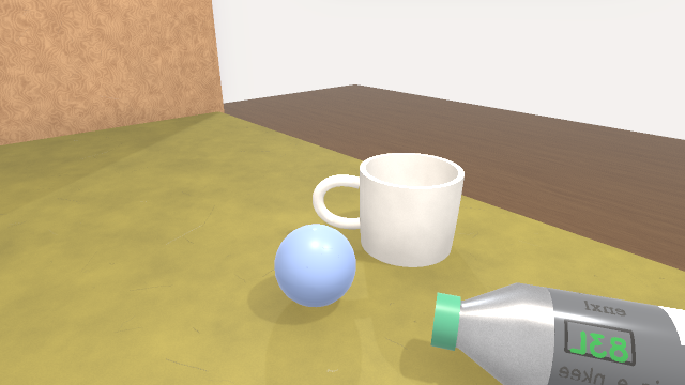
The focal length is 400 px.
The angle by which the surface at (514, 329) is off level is 52°.
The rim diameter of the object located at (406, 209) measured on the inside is 0.077 m.
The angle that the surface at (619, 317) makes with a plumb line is 79°.
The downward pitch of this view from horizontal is 24°.
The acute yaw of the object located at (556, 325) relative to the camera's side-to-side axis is 17°.
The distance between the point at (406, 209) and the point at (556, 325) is 0.135 m.
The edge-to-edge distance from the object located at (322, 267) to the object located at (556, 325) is 0.058 m.
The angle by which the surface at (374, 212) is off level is 88°.
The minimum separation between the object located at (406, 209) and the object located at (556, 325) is 0.078 m.
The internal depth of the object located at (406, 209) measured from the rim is 0.066 m.
